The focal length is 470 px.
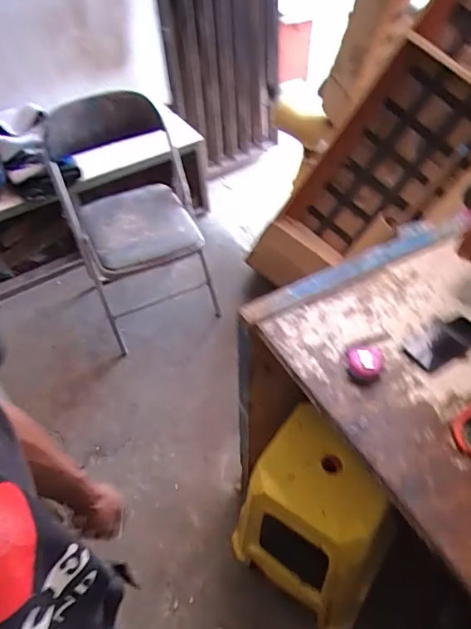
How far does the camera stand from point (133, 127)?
1456 millimetres

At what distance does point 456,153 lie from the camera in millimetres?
1381

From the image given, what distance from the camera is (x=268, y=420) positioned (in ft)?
4.21

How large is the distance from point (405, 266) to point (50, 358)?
1.29 metres

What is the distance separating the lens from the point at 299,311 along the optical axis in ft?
3.01

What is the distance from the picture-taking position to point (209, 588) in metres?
1.24

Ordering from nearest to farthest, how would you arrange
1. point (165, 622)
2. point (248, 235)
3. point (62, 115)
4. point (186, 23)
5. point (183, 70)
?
point (165, 622) < point (62, 115) < point (186, 23) < point (183, 70) < point (248, 235)

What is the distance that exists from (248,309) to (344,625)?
0.81 m

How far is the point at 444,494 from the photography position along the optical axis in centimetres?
68.7

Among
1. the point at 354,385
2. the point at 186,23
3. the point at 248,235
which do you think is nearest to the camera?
the point at 354,385

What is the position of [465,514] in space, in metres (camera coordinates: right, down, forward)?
(0.326, 0.284, 0.664)

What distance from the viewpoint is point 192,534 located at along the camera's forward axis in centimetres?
132.3

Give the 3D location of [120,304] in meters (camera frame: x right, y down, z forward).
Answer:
(-0.423, -0.035, 1.723)

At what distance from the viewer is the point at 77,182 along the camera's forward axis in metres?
1.70

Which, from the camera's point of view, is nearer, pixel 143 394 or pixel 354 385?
pixel 354 385

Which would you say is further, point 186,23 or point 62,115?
point 186,23

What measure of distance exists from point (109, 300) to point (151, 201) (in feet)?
1.30

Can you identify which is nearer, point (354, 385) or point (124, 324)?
point (354, 385)

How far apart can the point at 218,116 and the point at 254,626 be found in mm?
1860

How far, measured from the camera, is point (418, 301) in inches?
36.99

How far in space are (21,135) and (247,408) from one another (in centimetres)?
117.1

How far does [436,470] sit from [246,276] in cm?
121.6

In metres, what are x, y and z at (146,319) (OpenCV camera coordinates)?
(-0.328, 0.017, 1.720)
